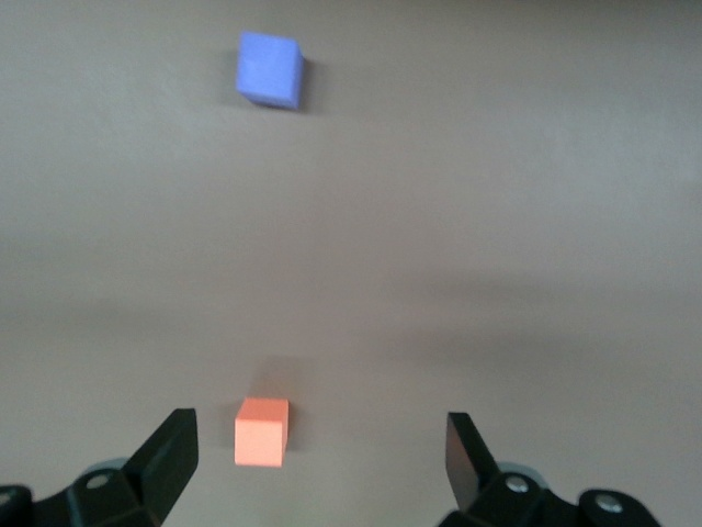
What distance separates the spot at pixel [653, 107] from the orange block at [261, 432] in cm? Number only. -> 64.4
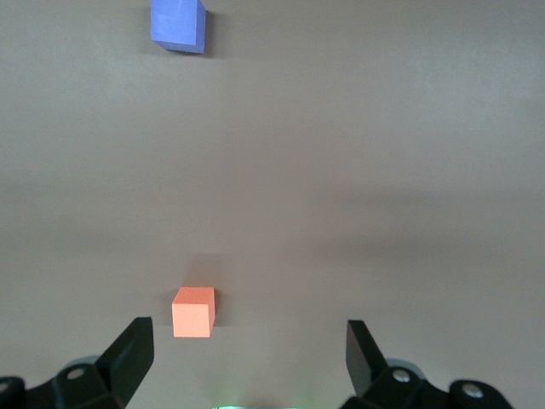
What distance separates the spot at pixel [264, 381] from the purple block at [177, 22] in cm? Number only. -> 63.5
